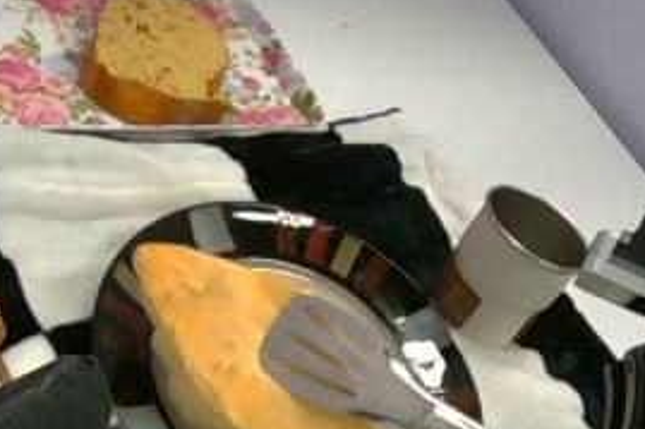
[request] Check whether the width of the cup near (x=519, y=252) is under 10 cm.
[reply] yep
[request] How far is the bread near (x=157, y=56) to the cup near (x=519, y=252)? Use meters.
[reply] 0.263 m
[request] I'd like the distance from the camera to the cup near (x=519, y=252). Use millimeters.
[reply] 560 mm
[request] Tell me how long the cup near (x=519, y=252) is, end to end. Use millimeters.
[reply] 100 mm
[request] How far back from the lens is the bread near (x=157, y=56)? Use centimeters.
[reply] 59.9 cm
